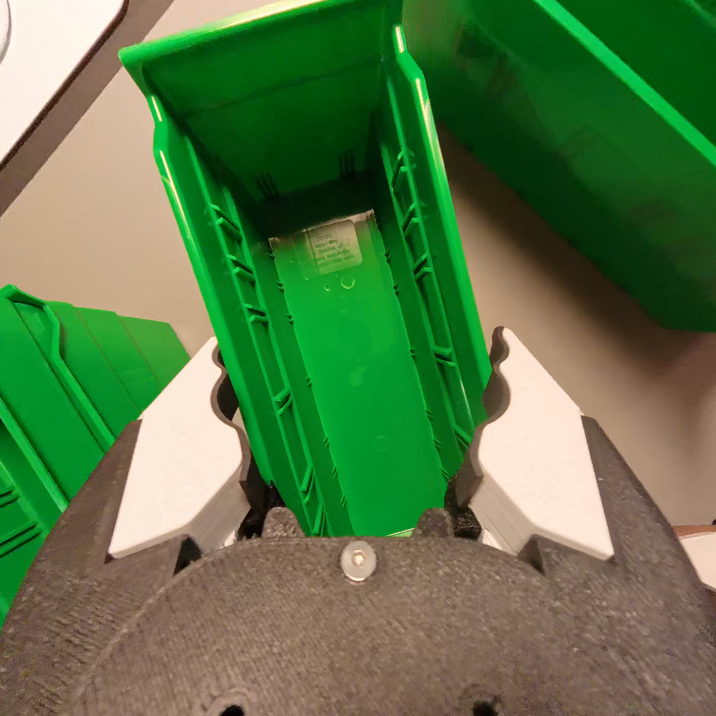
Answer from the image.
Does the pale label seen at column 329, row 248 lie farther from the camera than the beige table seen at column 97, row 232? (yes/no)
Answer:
no
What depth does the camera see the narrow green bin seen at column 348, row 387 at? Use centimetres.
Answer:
19.6 cm
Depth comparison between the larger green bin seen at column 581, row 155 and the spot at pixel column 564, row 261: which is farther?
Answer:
the spot at pixel column 564, row 261
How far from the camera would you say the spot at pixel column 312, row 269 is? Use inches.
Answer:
7.5 in
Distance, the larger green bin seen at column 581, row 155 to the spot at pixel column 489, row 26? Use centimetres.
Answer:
6.7 cm
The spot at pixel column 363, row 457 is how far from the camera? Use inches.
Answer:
7.8 in
